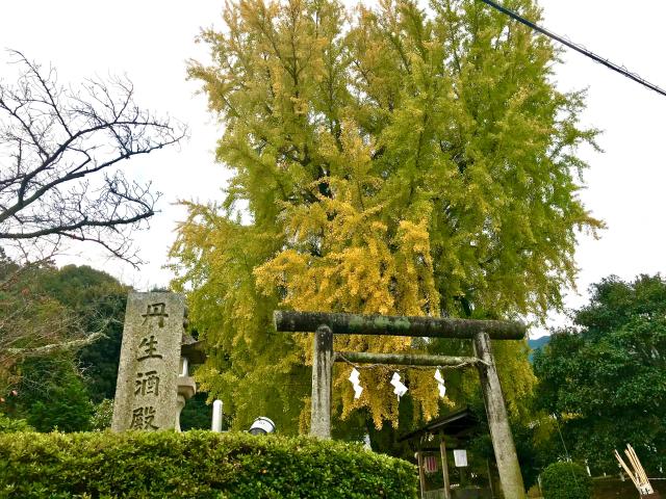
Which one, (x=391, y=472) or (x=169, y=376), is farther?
(x=169, y=376)

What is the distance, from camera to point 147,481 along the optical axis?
3.39 m

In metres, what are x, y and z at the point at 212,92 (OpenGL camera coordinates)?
(-2.50, 3.28, -9.89)

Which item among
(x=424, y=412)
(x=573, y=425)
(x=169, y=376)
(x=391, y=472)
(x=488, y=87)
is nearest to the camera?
(x=391, y=472)

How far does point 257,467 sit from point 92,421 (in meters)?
16.4

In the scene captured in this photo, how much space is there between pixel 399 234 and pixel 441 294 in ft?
6.35

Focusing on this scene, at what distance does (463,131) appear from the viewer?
857 cm

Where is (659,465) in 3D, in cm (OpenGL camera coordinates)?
(778, -515, -1134)

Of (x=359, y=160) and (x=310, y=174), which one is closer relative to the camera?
(x=359, y=160)

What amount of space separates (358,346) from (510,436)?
8.67 ft

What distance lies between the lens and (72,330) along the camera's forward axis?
15281 mm

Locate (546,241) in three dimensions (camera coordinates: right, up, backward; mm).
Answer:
(3995, 146, -8875)

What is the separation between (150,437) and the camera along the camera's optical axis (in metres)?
3.50

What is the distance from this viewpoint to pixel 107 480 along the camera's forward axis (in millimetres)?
3279

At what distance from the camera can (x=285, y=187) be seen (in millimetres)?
8562

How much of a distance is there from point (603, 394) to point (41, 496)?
12.3 metres

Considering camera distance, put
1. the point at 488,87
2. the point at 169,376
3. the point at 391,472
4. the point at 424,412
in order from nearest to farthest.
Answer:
the point at 391,472 → the point at 169,376 → the point at 424,412 → the point at 488,87

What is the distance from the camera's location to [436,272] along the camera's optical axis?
8398 millimetres

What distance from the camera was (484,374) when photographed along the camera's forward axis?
19.0 ft

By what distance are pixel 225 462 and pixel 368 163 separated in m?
5.48

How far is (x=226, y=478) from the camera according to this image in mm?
3512

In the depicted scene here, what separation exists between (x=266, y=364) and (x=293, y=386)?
744mm

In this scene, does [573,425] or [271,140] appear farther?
[573,425]
